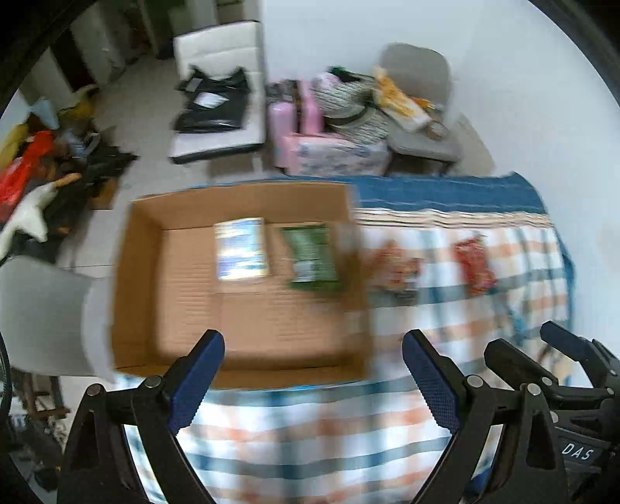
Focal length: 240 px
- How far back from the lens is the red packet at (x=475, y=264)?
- approximately 35.8 centimetres
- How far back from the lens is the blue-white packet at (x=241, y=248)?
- approximately 31.3 centimetres
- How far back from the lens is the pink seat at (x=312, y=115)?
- approximately 84.0 centimetres
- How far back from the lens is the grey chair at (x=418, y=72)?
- approximately 75.3 centimetres
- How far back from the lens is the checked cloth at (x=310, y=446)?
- approximately 26.7 centimetres
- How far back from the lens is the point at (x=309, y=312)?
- approximately 33.5 centimetres
